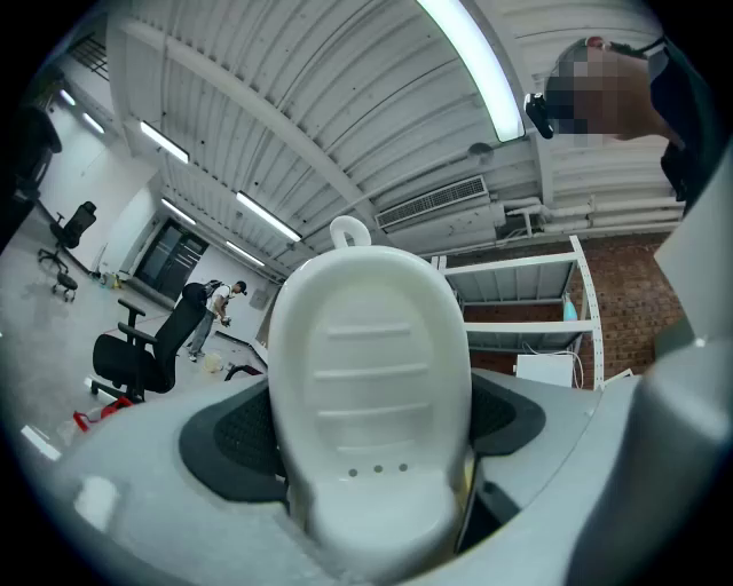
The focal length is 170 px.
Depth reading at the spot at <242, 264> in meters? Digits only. 4.32
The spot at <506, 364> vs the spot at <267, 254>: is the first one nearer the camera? yes
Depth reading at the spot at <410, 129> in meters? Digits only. 1.12
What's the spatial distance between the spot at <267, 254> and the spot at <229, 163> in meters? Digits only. 2.70
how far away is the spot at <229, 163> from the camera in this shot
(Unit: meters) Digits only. 1.76
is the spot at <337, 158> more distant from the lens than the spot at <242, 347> no
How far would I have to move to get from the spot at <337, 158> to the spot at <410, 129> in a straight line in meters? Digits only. 0.81
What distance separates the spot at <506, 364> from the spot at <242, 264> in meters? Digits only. 5.91
